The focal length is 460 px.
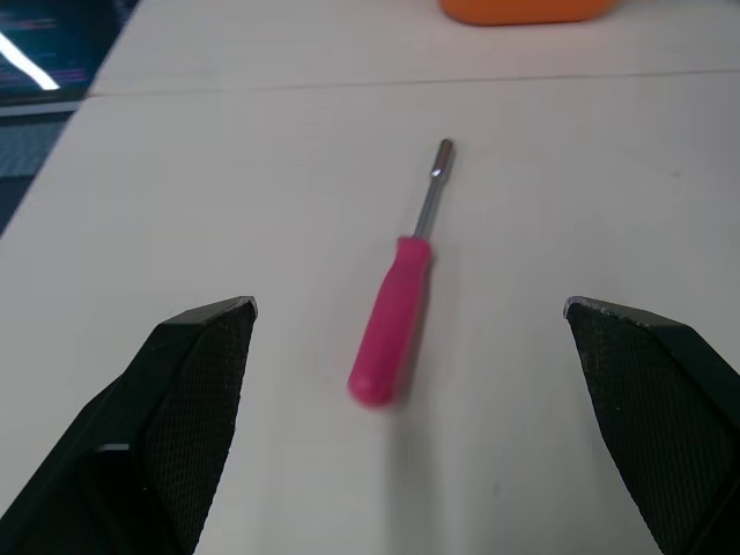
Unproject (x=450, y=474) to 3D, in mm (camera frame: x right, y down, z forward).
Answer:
(30, 77, 175)

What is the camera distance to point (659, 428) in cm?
6.9

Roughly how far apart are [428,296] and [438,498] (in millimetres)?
89

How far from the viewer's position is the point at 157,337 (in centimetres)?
7.0

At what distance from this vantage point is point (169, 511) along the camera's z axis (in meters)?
0.06

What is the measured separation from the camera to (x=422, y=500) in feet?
0.56

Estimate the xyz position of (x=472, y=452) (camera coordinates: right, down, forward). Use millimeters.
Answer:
(39, 70, 178)

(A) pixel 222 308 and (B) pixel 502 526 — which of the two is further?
(B) pixel 502 526

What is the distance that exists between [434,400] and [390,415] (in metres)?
0.02

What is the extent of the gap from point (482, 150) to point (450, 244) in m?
0.08

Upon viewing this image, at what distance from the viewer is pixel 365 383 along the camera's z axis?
18.3 cm

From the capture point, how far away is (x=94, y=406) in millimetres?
62

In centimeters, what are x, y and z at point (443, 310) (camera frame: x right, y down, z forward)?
(3.3, 1.6, 21.5)

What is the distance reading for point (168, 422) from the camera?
61 mm

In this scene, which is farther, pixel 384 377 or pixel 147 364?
pixel 384 377

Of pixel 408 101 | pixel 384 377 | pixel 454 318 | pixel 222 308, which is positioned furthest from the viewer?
pixel 408 101

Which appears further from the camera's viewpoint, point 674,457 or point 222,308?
point 222,308

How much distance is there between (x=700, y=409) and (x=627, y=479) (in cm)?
2.3

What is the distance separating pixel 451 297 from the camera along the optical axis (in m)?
0.22

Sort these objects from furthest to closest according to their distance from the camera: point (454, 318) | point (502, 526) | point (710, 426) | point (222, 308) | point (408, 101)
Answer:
1. point (408, 101)
2. point (454, 318)
3. point (502, 526)
4. point (222, 308)
5. point (710, 426)

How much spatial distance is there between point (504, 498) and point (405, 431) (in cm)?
4.4

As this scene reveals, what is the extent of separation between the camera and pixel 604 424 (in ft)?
0.28
